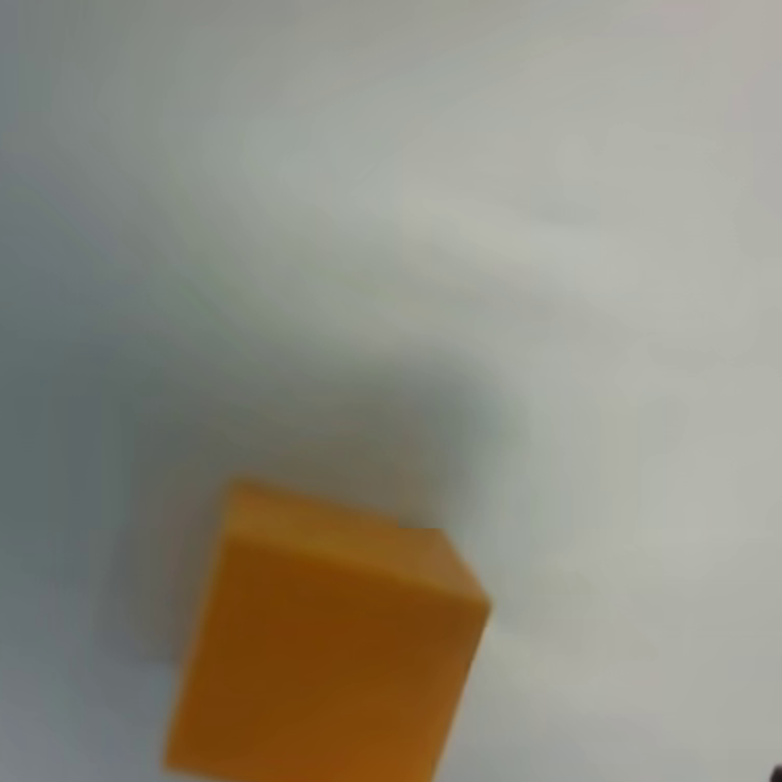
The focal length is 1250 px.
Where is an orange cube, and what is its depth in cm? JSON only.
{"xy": [341, 628], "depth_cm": 18.6}
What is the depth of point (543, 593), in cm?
23.3
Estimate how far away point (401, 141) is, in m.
0.213
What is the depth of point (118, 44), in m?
0.209
